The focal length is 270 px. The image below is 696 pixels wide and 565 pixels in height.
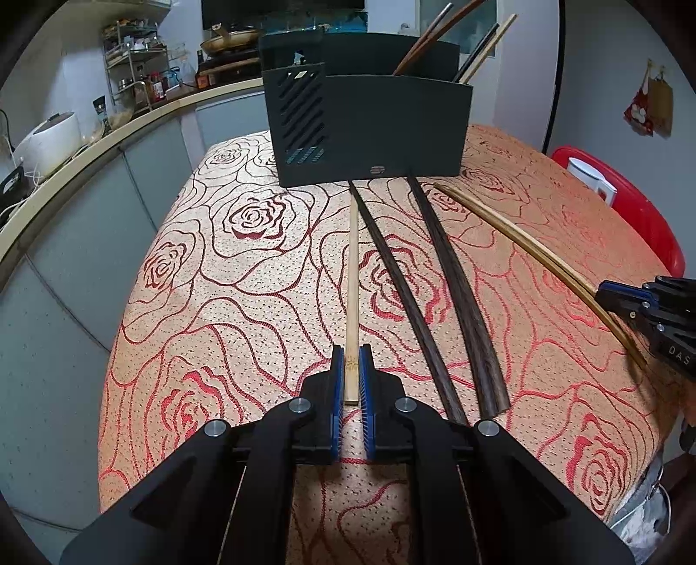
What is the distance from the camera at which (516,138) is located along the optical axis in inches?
18.03

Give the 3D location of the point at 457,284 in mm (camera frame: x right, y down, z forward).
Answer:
(70, -2, 160)

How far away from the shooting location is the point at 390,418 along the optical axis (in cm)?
7.7

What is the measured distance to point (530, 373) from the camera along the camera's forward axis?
0.120 meters

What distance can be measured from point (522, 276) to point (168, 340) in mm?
250

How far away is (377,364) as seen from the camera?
131mm

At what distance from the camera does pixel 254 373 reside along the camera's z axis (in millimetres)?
129

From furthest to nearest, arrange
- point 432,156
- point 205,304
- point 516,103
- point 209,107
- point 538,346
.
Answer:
point 209,107, point 516,103, point 432,156, point 205,304, point 538,346

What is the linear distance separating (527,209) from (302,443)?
0.988 feet

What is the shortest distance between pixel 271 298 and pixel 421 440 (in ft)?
0.410

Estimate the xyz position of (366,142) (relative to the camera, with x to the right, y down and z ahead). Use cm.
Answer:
(1.9, -14.5, 23.8)

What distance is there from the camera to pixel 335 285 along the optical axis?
16.8 centimetres

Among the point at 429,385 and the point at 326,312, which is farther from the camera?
the point at 326,312

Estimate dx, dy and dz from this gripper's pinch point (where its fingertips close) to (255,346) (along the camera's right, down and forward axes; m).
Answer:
(-0.051, -0.003, 0.009)

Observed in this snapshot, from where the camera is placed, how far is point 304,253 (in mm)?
191

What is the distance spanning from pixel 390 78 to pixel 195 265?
236 mm

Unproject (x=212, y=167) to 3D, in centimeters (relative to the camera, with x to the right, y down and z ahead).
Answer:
(-20.0, -17.9, 33.4)

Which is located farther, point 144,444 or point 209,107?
point 209,107

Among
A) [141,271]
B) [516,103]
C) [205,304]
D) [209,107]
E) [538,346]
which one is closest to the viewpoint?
[538,346]

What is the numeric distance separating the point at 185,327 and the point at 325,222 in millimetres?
135

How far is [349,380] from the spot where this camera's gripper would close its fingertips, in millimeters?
12

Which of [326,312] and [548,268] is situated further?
[548,268]

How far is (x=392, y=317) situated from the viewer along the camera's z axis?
15.1 centimetres

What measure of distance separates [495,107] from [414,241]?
94.8cm

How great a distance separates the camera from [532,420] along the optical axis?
0.334 ft

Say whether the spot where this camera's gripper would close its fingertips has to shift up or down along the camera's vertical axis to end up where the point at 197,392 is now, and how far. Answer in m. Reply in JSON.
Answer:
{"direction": "down", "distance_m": 0.021}

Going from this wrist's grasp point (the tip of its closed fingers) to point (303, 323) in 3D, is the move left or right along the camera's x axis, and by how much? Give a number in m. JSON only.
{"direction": "left", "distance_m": 0.024}
